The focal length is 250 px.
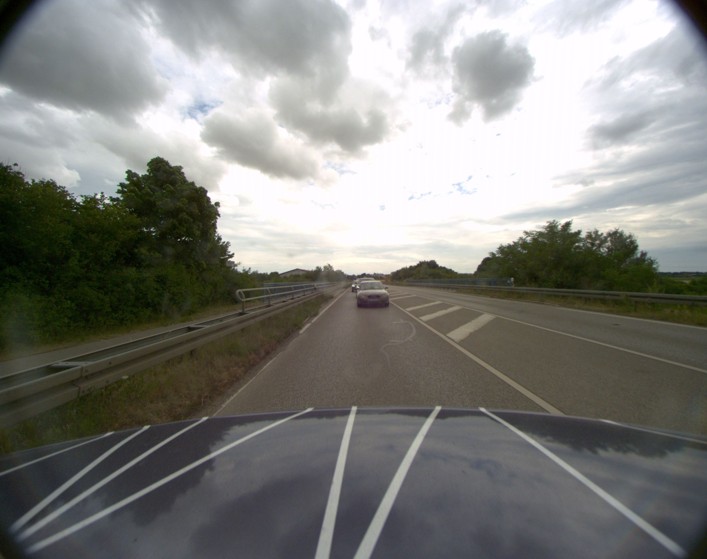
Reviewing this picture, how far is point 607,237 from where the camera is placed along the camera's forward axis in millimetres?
17088

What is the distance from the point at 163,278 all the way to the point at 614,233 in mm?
25758

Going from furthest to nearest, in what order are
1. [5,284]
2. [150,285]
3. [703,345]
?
1. [150,285]
2. [5,284]
3. [703,345]

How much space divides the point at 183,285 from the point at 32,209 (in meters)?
4.75

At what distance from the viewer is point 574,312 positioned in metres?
10.4

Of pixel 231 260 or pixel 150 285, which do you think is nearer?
pixel 150 285

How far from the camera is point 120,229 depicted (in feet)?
29.7

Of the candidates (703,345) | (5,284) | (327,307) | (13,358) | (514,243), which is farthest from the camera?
(514,243)

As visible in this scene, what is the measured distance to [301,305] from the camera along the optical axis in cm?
1181

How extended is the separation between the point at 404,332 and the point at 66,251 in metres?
10.9

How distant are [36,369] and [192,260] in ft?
27.6

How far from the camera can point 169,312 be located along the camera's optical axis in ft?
33.6

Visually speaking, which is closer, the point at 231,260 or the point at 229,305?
the point at 229,305

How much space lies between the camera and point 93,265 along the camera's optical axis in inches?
334

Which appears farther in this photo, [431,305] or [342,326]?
[431,305]

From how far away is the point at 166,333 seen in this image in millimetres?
8074

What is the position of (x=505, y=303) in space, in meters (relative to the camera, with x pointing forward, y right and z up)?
(14.04, 8.54, -1.22)

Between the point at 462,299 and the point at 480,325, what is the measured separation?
34.8 ft

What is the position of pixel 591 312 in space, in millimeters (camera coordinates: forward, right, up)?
(9890, 9418, -1193)

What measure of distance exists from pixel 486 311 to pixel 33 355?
14.9m

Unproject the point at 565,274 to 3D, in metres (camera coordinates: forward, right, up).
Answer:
(14.83, 12.54, 0.45)

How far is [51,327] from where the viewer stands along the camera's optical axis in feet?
22.9

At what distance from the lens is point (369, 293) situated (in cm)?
1363
